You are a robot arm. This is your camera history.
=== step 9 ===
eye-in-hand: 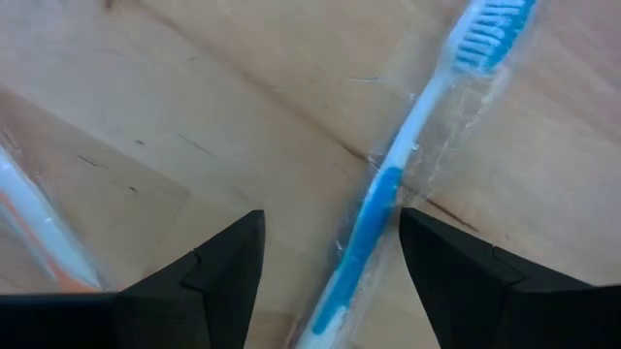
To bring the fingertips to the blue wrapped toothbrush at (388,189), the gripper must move 1.5 cm to the right, 1.4 cm up and 0.2 cm back.
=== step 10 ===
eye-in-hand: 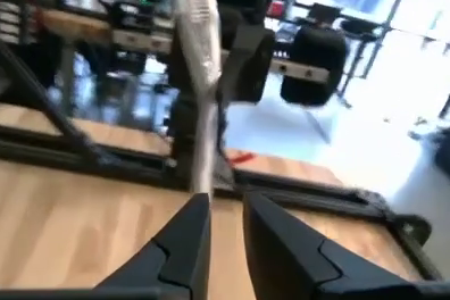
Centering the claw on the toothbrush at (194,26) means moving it 1.3 cm to the left and 4.8 cm up.
